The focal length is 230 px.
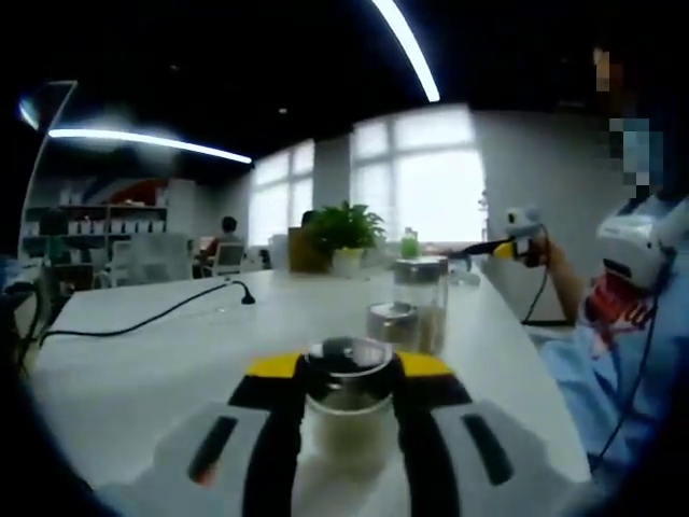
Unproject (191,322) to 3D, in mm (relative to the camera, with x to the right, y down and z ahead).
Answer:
(-314, 131, 347)

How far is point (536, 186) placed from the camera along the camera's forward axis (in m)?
1.804

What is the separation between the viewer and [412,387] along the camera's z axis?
0.072 metres

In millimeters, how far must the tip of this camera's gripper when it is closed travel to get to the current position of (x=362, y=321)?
297

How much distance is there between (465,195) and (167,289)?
2.686m

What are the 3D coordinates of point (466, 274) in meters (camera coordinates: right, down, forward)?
(0.429, 0.068, 0.757)

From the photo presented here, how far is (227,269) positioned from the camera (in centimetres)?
241.3

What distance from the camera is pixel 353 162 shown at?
9.602 feet

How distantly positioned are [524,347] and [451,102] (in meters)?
3.045

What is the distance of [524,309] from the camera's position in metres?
1.924

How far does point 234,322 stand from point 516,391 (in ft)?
1.480

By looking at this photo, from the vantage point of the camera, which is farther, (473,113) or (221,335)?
(473,113)

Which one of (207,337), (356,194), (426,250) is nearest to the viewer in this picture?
(207,337)

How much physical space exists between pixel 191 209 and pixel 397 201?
173.88 inches

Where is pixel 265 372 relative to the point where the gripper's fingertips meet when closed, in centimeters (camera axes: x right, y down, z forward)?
(-3.4, -0.1, -4.3)

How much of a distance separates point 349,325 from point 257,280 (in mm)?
676

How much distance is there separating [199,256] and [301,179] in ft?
6.490

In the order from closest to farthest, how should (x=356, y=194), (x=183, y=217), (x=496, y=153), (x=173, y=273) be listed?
(x=173, y=273) → (x=496, y=153) → (x=356, y=194) → (x=183, y=217)

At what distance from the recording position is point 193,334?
294 mm

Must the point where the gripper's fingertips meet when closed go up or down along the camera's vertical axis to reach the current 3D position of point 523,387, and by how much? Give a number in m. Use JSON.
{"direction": "down", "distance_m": 0.082}

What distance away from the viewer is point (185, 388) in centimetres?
15.5

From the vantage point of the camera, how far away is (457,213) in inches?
91.26

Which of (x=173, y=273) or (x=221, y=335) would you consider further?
(x=173, y=273)

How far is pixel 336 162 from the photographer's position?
3.044 meters

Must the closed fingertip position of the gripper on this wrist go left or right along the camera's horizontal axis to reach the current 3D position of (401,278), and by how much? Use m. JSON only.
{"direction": "right", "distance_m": 0.061}

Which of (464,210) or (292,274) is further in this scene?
(464,210)

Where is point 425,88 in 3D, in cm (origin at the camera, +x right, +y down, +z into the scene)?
(77.3, -172.5, 176.6)
